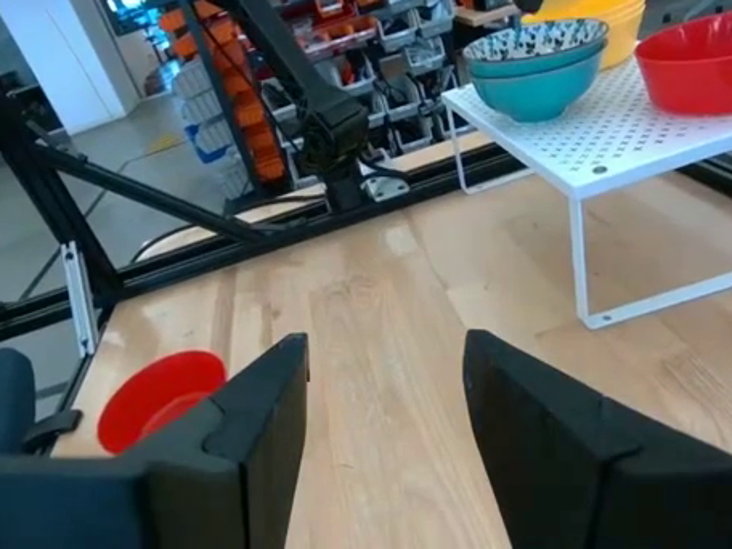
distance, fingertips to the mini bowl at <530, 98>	0.399 meters
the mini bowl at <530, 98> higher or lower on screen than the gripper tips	higher
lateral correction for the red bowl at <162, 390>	left
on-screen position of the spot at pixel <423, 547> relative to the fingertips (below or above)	below
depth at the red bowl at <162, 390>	0.497 meters
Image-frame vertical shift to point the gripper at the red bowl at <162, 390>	down
